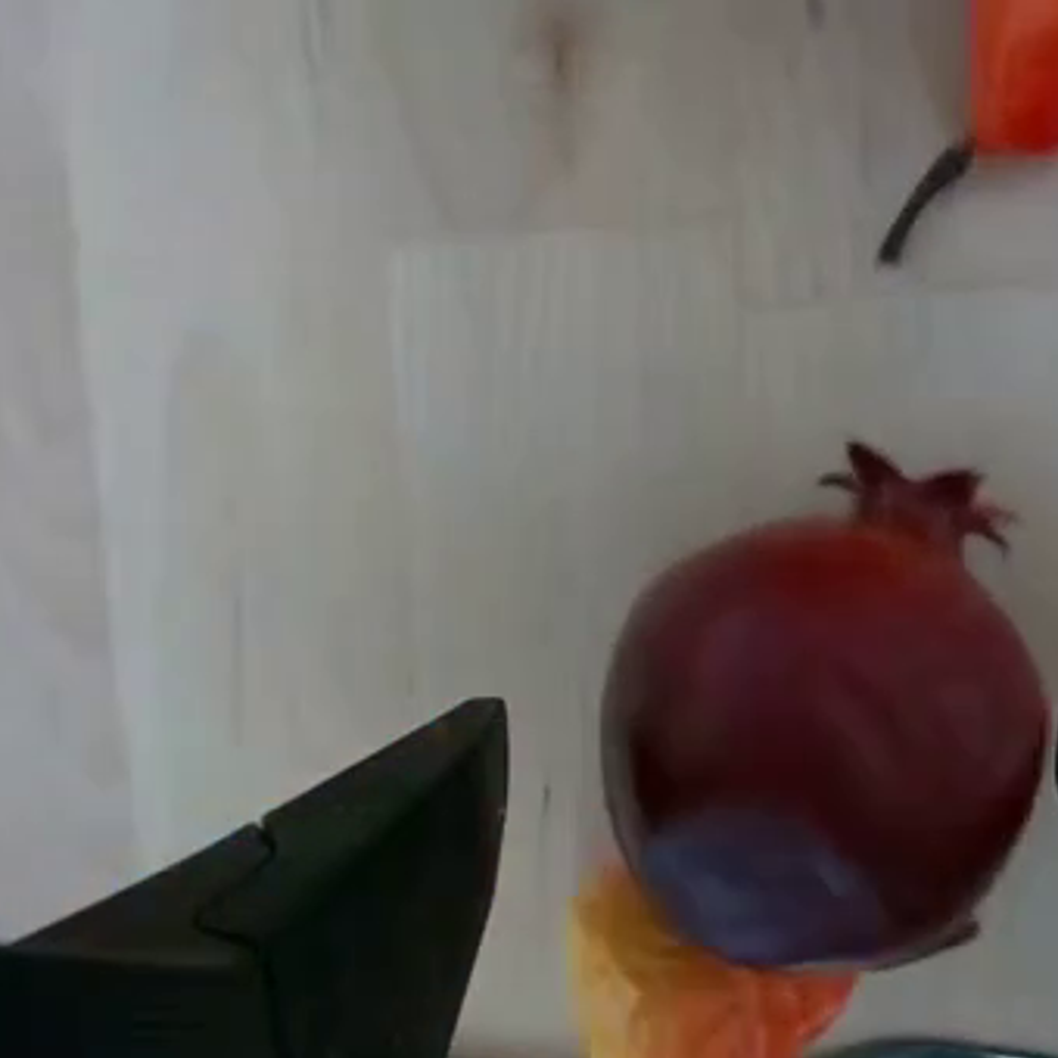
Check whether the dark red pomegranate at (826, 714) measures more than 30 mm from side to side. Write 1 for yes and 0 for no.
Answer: 1
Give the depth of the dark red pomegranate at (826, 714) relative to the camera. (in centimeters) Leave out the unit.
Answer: 8.8
